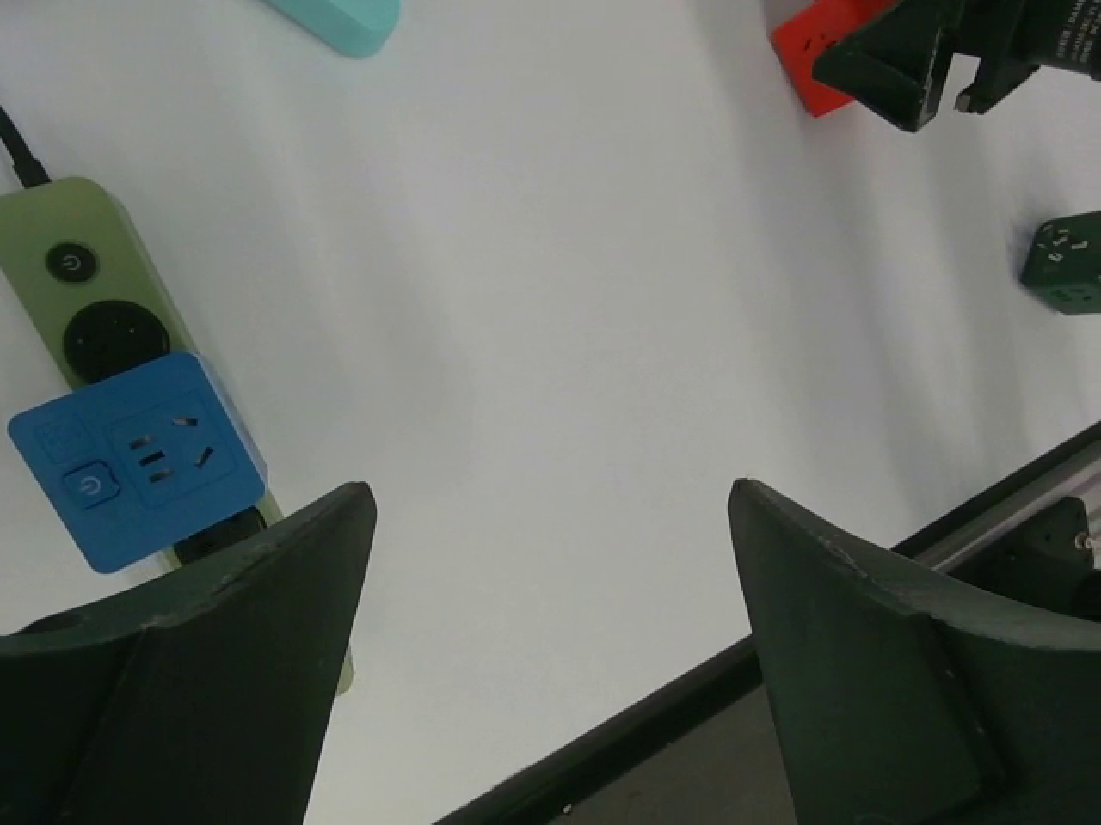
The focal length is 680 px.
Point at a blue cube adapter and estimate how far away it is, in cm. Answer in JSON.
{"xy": [135, 461], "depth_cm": 22.2}
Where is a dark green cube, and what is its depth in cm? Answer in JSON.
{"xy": [1067, 260], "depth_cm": 48.6}
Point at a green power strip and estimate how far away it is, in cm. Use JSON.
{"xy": [85, 256], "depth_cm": 26.1}
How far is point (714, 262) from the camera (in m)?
0.403
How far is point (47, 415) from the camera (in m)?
0.213
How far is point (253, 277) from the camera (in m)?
0.308
